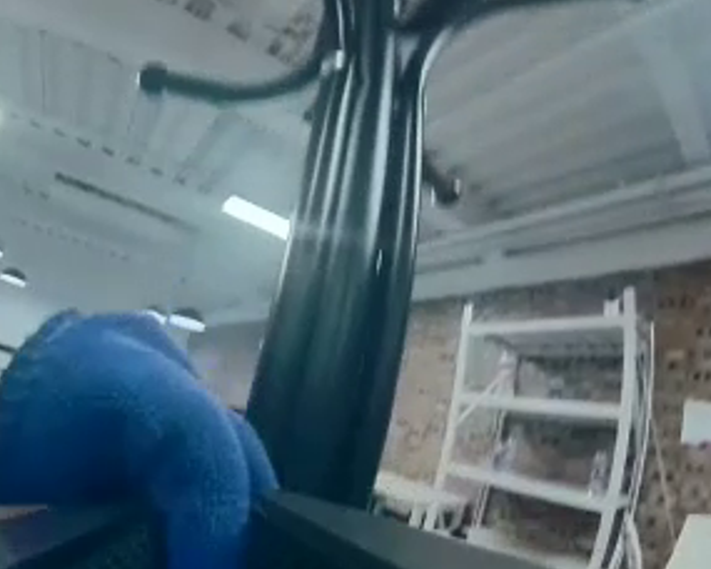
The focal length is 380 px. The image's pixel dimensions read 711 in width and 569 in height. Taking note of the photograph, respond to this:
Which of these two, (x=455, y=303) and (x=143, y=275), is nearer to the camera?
(x=455, y=303)

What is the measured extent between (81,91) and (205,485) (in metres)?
3.245

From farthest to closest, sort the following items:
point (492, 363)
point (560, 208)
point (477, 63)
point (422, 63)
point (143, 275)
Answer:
point (143, 275)
point (492, 363)
point (560, 208)
point (477, 63)
point (422, 63)

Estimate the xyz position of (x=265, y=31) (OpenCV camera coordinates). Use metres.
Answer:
(-0.395, -1.383, 1.808)

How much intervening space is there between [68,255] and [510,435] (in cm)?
500.9

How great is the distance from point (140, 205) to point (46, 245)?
5.339 feet

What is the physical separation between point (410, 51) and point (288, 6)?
1.981 meters

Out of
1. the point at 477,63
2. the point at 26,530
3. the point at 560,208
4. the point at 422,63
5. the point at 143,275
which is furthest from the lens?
the point at 143,275

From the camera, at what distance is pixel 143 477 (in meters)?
0.069

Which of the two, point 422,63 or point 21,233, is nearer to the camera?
point 422,63

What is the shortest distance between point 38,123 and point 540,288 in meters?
4.396

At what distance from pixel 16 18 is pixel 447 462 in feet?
11.405

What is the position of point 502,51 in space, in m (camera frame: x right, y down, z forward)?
(0.811, -1.154, 1.828)

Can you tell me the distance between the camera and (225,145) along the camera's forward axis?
2.792 metres

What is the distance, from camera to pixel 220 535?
0.075m

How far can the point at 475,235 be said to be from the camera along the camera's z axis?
9.424ft

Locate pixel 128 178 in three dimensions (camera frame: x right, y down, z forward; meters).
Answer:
(-2.151, -1.097, 3.149)

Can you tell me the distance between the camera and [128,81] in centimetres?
210.5

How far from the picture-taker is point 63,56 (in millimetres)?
1806

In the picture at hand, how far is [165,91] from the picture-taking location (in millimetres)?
200

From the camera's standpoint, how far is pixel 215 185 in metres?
3.408

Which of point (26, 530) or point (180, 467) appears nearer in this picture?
point (26, 530)

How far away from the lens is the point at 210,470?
0.250ft
